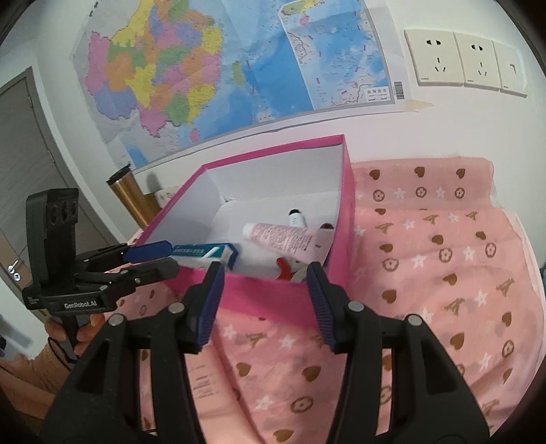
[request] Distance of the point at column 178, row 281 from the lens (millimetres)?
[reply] Around 252 mm.
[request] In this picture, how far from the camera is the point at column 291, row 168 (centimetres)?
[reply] Around 35 cm.
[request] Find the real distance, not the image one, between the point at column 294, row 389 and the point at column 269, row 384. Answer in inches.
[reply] Around 1 in.
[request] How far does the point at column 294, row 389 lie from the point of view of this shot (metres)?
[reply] Around 0.15 m.
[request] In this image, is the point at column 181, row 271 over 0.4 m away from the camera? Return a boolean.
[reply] False
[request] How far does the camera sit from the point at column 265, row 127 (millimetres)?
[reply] Around 356 mm.
